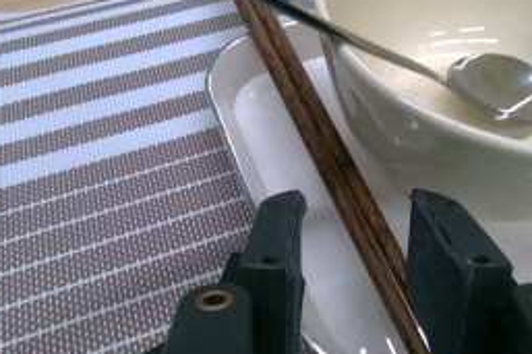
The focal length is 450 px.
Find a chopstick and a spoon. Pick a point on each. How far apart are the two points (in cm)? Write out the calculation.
Chopstick: pixel (381, 255), depth ≈ 12.0 cm
Spoon: pixel (497, 83), depth ≈ 17.3 cm
Offset in the image plane ≈ 8.0 cm
Depth offset = 17.3 − 12.0 = 5.3 cm
Total distance = √(offset in the image plane² + depth offset²) = √(8.0² + 5.3²) = 9.6 cm
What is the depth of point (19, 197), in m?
0.168
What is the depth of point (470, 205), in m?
0.118
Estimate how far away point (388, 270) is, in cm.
11.7
